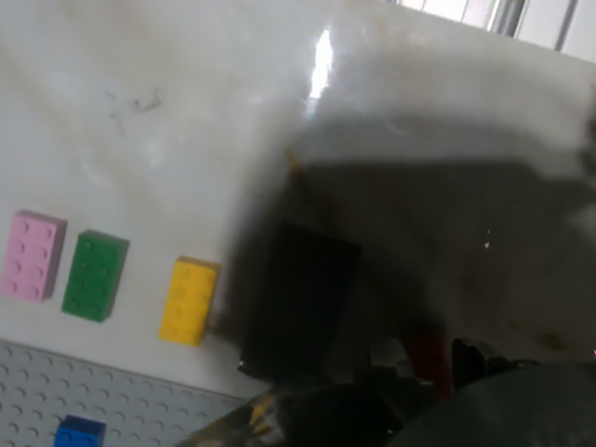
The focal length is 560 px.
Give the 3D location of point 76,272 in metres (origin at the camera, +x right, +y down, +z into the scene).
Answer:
(-0.082, 0.018, 0.216)

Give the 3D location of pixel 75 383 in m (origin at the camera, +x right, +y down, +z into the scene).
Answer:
(-0.089, 0.064, 0.230)

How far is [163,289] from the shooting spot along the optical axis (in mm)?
224

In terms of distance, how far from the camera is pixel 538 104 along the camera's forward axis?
0.207 meters

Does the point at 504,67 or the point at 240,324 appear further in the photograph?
the point at 240,324

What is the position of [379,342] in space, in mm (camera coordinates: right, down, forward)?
(33, 48, 225)

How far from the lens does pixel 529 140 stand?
0.209 metres

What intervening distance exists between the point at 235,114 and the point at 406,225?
0.077 meters

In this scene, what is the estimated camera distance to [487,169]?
212 mm

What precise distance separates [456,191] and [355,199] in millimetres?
39

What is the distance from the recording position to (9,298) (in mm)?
226

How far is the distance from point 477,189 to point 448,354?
0.213ft

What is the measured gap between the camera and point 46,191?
8.58 inches

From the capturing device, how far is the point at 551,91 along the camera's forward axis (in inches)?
8.10

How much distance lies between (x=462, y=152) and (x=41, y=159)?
0.158 meters

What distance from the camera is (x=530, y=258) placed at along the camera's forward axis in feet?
0.712

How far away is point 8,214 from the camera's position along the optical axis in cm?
22.0

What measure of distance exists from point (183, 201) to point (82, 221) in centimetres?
3.9

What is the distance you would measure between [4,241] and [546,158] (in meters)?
0.209
